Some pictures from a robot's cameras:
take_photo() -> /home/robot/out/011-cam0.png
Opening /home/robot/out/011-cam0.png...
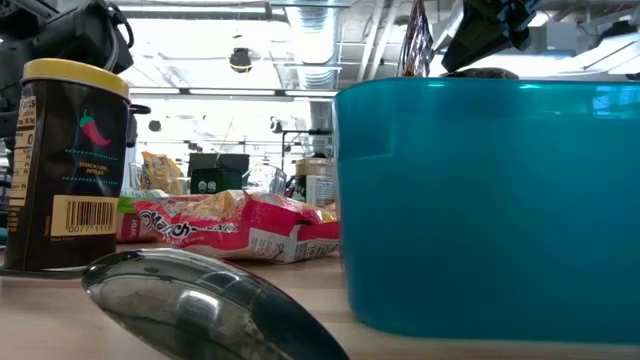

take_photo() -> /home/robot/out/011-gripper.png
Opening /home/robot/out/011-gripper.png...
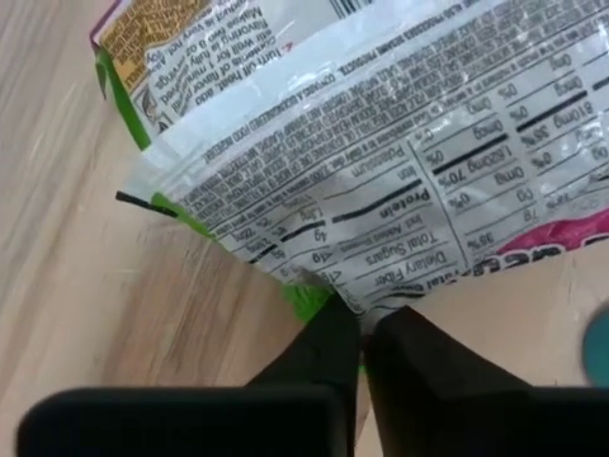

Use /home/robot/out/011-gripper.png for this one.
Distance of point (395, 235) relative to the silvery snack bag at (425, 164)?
Around 0.6 inches.
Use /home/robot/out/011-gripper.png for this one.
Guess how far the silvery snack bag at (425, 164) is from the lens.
Roughly 2.9 inches from the viewpoint.
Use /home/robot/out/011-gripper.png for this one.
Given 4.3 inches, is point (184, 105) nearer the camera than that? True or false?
true
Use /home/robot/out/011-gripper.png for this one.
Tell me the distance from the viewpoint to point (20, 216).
The camera is 4.4 inches from point (20, 216).
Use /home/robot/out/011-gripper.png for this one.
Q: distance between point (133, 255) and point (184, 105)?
The distance is about 2.0 inches.
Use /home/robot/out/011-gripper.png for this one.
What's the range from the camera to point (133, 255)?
4.4 inches, roughly.
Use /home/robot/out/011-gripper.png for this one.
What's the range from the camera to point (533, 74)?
Maybe 2.7 inches.
